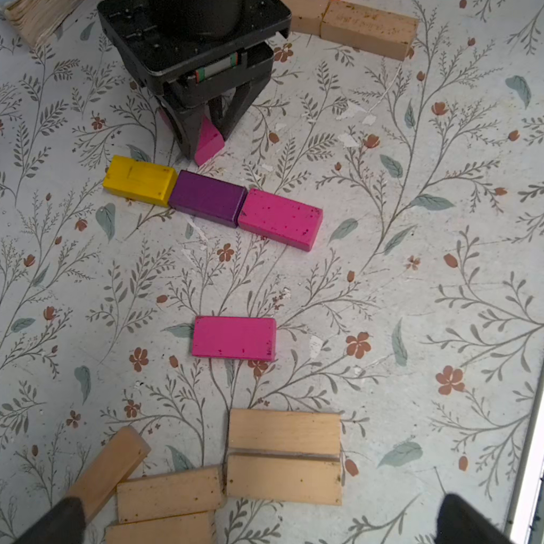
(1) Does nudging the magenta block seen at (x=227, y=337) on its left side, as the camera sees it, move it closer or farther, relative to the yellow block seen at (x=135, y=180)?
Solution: farther
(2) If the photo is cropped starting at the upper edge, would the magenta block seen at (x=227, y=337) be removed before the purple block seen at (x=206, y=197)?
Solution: no
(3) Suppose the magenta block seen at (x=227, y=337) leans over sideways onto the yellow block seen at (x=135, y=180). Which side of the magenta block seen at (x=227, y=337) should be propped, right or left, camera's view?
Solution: left
